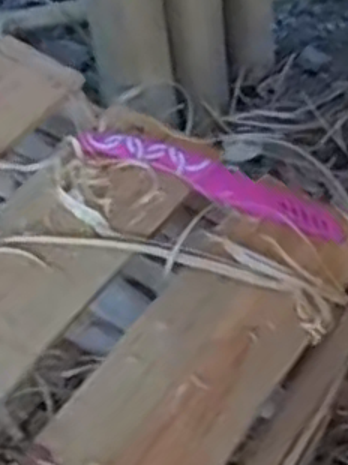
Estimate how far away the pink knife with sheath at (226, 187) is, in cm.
58.6
